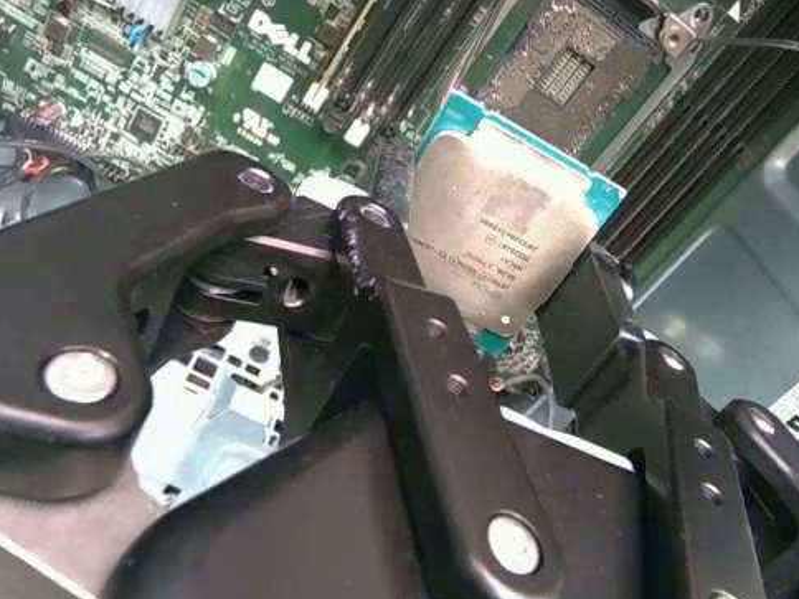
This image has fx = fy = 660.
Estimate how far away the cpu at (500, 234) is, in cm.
15.1
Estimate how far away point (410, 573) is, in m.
0.061
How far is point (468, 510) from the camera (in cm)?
6.1
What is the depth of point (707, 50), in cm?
25.6
